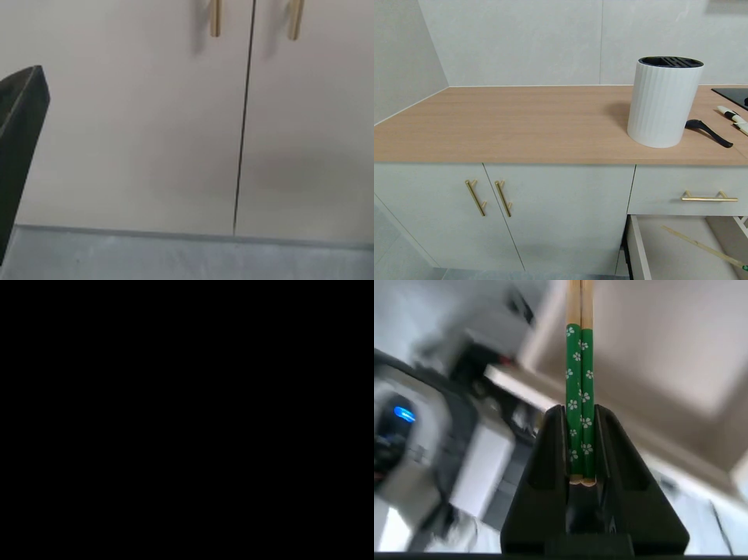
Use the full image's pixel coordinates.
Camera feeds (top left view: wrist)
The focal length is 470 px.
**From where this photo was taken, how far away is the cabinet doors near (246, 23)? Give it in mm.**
Roughly 466 millimeters

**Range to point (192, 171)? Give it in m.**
Roughly 0.664 meters

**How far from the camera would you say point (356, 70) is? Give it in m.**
Roughly 0.506 meters

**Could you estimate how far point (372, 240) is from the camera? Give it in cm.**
Roughly 78.1 centimeters

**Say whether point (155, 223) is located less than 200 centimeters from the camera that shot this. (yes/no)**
Yes

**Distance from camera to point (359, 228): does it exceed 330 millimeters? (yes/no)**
Yes

